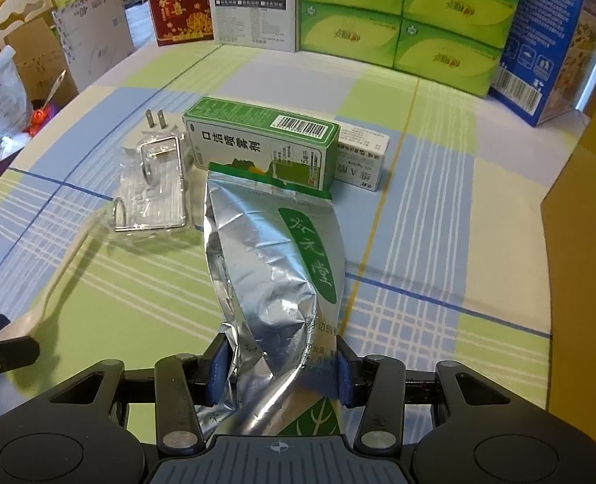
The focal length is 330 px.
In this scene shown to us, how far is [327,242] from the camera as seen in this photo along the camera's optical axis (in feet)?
0.471

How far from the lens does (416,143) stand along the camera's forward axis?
307 mm

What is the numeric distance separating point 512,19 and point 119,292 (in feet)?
1.585

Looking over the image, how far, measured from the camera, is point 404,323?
20.2 centimetres

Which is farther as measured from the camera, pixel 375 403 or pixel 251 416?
pixel 251 416

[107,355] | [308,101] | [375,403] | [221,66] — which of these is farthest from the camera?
[221,66]

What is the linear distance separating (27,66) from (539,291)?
4.362 feet

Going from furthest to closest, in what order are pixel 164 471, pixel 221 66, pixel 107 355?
pixel 221 66 → pixel 107 355 → pixel 164 471

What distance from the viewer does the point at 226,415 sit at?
10.4 cm

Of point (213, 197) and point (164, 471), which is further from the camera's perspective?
point (213, 197)

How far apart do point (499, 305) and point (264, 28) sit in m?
0.435

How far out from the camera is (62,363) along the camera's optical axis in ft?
0.571

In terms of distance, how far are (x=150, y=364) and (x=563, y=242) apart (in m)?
0.313

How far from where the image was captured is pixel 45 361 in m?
0.173

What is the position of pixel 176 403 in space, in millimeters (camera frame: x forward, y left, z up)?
(66, 27, -36)

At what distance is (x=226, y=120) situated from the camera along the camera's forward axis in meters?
0.229

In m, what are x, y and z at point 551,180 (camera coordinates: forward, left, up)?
(0.291, -0.281, 0.071)

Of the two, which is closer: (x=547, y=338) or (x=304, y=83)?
(x=547, y=338)

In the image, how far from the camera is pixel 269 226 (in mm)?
135

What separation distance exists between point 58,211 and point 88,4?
40.02 inches

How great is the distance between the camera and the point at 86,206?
0.255 m

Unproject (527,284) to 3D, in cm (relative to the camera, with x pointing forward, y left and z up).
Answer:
(21.8, -17.9, -3.0)

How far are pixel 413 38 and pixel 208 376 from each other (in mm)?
430
